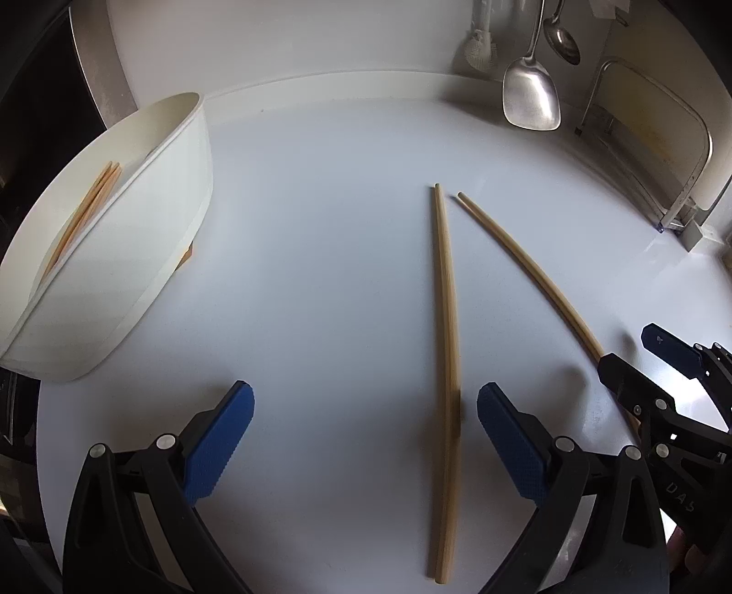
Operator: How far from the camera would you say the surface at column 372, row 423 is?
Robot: about 0.115 m
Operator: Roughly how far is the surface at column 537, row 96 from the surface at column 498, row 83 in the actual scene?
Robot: about 0.080 m
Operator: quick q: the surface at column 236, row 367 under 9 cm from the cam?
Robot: nope
